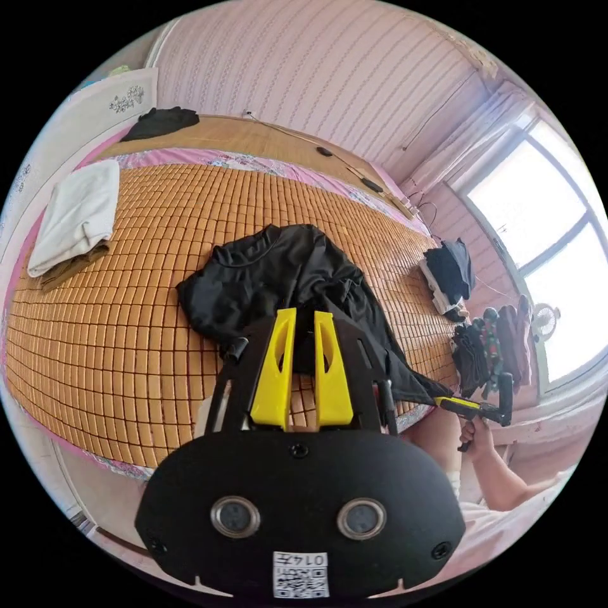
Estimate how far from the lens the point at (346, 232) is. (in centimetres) ~63.6 centimetres
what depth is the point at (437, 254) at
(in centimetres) ~65.4 centimetres
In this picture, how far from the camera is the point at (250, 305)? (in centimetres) ~36.1 centimetres
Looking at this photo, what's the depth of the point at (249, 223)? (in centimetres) ~46.8 centimetres
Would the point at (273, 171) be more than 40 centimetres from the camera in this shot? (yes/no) yes
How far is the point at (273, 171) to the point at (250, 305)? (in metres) ~0.675 metres
